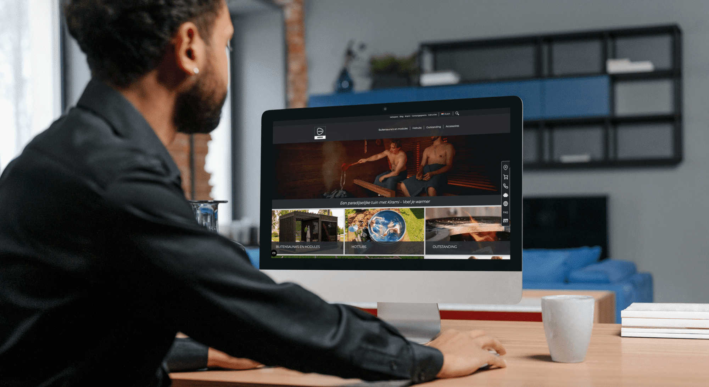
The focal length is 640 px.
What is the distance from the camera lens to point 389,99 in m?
5.84

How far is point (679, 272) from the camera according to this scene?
212 inches

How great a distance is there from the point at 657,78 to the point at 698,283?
1755mm

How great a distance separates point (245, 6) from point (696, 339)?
19.1 ft

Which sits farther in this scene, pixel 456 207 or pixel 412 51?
pixel 412 51

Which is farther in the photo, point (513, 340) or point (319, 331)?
point (513, 340)

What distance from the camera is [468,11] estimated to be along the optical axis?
238 inches

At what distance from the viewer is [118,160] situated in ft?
2.05

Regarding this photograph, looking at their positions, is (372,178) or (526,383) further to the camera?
(372,178)

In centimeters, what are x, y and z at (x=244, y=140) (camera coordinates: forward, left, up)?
(646, 111, 54)

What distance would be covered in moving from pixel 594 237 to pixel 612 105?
1153mm

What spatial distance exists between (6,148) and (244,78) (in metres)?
2.95

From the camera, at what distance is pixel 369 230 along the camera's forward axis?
1.18m

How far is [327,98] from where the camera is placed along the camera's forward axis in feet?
19.9

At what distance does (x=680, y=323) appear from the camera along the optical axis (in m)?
1.08

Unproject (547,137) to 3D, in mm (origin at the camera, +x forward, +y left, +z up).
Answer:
(5742, -1727, 500)

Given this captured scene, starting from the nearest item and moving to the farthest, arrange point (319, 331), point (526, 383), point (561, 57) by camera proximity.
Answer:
point (319, 331), point (526, 383), point (561, 57)

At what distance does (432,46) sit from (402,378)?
5.51 metres

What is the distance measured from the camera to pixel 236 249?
2.20 feet

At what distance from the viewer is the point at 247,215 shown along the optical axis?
6.44m

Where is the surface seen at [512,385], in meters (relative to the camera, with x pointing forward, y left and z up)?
(0.81, -0.20, -0.24)

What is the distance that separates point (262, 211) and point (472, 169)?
0.41m

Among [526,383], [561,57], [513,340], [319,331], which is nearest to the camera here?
[319,331]
